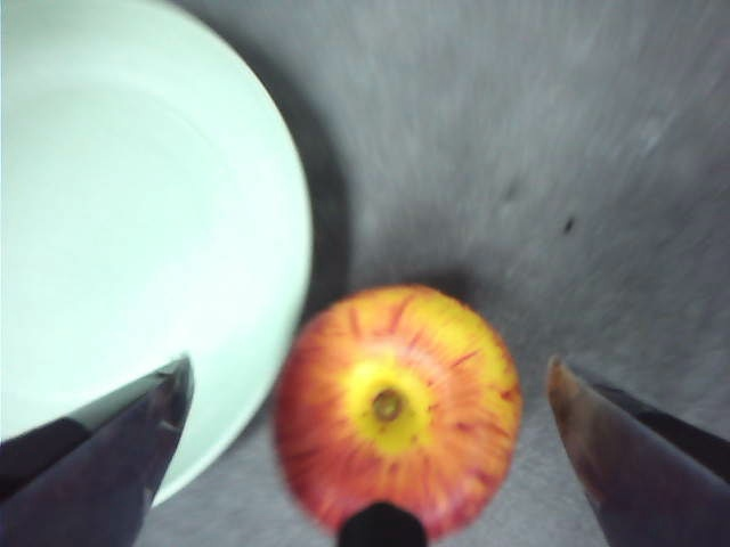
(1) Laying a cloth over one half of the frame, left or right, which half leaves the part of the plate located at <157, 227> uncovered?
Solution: Right
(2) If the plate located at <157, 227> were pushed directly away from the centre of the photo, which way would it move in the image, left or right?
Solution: Left
